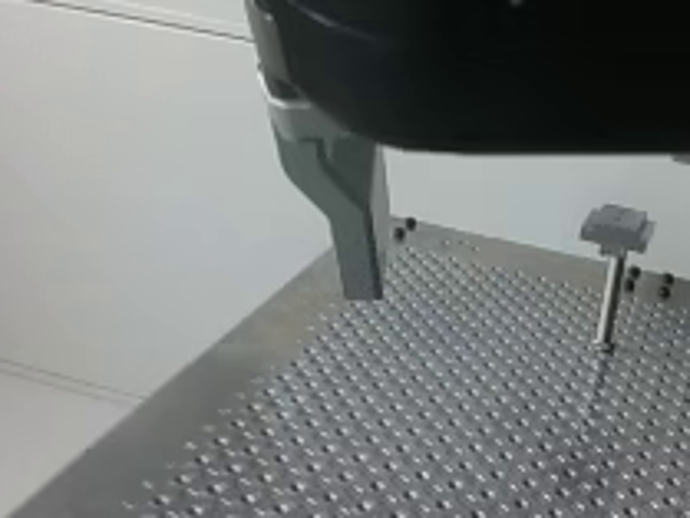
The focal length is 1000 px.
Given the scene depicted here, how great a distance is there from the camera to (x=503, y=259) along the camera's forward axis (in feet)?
2.905

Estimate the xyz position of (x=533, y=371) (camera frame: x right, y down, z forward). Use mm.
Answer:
(134, 81, 707)

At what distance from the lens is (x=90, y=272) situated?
1785 millimetres

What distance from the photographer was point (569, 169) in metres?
1.344

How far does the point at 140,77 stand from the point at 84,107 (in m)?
0.125

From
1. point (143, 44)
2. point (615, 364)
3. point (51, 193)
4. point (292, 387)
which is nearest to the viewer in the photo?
point (292, 387)

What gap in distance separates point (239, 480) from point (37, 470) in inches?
48.41

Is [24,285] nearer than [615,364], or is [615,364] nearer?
[615,364]

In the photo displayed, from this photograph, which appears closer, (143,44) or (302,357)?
(302,357)

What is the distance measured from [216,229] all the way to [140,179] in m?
0.148

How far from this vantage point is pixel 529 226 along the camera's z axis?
140.2cm

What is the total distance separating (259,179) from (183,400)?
3.073 feet

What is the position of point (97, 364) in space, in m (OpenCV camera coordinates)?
(-0.433, 0.187, 1.862)

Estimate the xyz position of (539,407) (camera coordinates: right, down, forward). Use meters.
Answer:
(0.130, 0.100, 0.666)

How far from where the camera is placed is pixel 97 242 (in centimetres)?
175.4

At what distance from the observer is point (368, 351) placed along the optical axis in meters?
0.723

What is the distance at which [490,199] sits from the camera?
1.415 m

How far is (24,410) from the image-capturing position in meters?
1.865

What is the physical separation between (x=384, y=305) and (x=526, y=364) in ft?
0.431

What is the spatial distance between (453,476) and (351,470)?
6.1 cm

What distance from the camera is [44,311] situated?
6.123 feet

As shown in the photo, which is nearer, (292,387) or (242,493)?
(242,493)

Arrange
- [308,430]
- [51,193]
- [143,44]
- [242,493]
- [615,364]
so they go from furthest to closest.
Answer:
[51,193] → [143,44] → [615,364] → [308,430] → [242,493]
